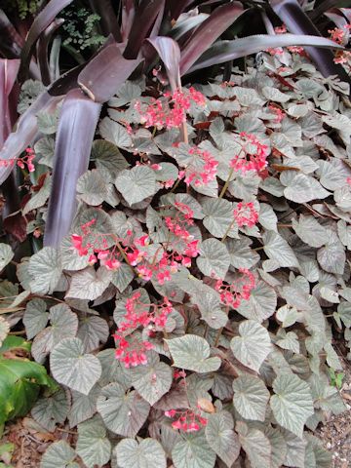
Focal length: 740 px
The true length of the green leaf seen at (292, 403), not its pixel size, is ninety-seven millimetres.
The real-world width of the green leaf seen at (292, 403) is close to sixty-two millimetres.
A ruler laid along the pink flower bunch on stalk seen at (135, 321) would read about one hundred twelve millimetres.
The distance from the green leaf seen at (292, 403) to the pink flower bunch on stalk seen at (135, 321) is two hundred seventy-nine millimetres.
